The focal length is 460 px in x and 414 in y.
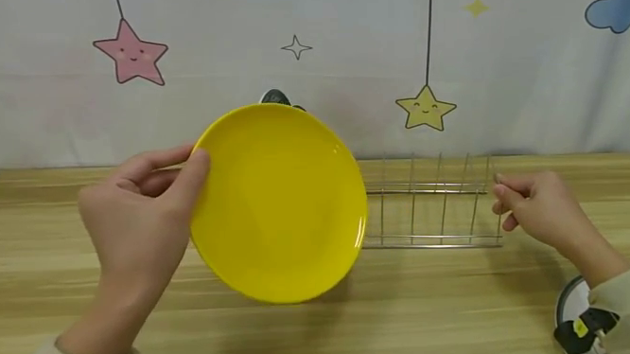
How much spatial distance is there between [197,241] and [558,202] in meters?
0.336

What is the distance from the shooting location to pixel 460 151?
71.5 centimetres

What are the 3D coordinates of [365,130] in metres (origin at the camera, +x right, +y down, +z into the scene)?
(0.079, -0.080, 0.725)

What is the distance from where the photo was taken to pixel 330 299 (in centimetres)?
54.2

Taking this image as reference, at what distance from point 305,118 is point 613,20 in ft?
1.489

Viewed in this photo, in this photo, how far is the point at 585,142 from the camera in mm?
697

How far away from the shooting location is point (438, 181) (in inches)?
24.83

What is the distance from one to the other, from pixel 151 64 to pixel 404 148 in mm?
387

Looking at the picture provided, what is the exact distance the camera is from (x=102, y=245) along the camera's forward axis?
0.352 m

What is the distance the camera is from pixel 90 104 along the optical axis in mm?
695

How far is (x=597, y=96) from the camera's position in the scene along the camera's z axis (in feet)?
2.088

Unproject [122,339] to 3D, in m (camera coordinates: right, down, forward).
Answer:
(-0.126, 0.118, 0.358)

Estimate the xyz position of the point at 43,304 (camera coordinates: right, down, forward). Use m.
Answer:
(-0.285, 0.146, 0.581)

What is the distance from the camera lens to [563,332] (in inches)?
17.04

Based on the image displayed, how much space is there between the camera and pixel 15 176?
2.515 feet

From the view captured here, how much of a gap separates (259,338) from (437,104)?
403 millimetres
